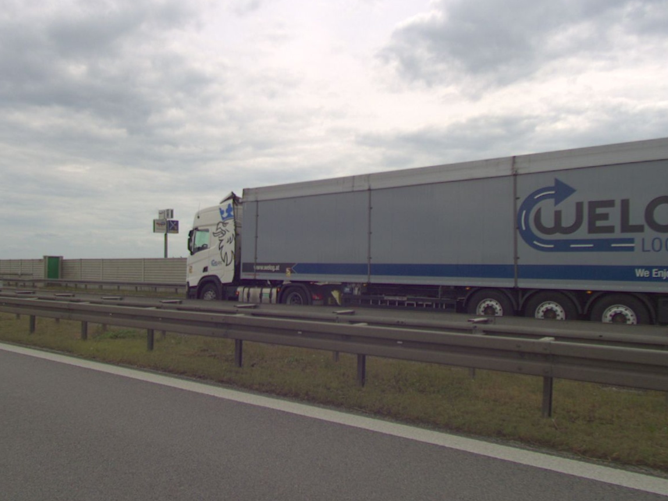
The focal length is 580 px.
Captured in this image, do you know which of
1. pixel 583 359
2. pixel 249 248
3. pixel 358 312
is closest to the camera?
pixel 583 359

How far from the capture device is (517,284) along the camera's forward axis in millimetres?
13243

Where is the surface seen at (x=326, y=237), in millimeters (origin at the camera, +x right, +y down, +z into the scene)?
(-230, -359, 16322)

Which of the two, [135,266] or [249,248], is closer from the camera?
[249,248]

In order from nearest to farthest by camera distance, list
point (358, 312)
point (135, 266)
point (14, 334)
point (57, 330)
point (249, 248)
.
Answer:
point (358, 312) → point (14, 334) → point (57, 330) → point (249, 248) → point (135, 266)

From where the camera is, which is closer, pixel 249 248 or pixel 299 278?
pixel 299 278

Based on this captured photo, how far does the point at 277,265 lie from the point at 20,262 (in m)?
36.9

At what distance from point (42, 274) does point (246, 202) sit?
3205cm

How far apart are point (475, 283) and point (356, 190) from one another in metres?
4.04

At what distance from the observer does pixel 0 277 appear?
21.8m

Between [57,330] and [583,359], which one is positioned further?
[57,330]

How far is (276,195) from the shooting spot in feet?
58.6

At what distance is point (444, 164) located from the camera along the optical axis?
14369mm

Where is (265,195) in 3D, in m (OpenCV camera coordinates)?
(-2.19, -1.69, 18.19)

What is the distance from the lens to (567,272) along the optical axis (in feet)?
41.5

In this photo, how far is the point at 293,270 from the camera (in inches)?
752

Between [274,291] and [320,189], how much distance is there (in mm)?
3357

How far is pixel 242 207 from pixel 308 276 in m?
3.69

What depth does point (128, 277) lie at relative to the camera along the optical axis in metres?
37.7

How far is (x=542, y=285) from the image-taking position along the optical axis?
1296 centimetres

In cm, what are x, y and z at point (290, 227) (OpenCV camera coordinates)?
(-142, -72, 1858)

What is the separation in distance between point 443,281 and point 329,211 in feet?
12.7

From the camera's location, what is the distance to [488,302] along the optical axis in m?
16.2
